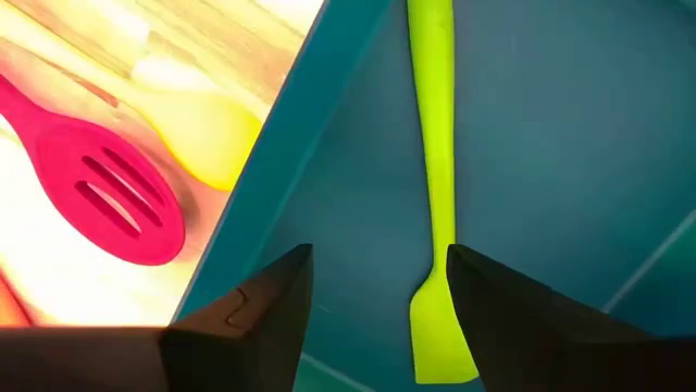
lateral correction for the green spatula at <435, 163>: right
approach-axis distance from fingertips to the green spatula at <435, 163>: 5.8 cm
